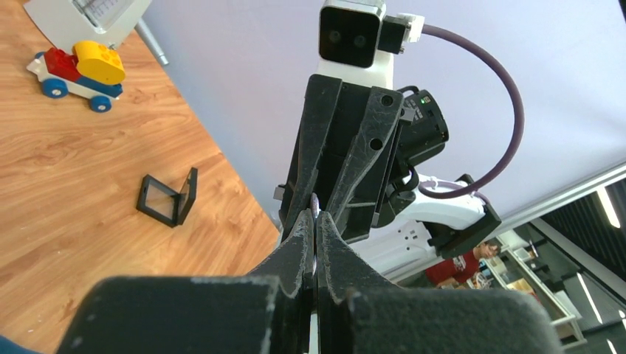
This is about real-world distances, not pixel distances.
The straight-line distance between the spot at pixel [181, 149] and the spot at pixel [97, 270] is 0.321 m.
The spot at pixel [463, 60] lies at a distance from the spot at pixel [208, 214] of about 0.658 m.
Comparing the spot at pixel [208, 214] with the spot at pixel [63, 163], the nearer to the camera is the spot at pixel [63, 163].
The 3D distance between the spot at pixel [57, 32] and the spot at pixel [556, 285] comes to 5.526 m.
